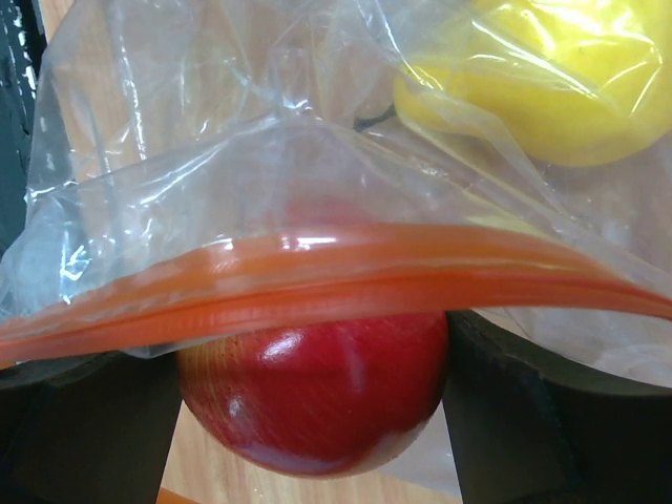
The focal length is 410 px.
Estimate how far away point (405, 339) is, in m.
0.100
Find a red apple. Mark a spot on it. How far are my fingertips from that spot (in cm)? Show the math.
Where the fingertips would meet: pixel (315, 303), depth ≈ 14.9 cm
Red apple: pixel (315, 404), depth ≈ 9.4 cm
Ahead = object depth - fingertip depth = 9.4 - 14.9 = -5.5 cm
Right of the fingertips ≈ 0.2 cm
Down from the fingertips ≈ 1.6 cm
Straight-line distance = sqrt(ahead^2 + right^2 + down^2) = sqrt((-5.5)^2 + 0.2^2 + 1.6^2) = 5.7 cm
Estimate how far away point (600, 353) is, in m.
0.175
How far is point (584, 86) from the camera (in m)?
0.145
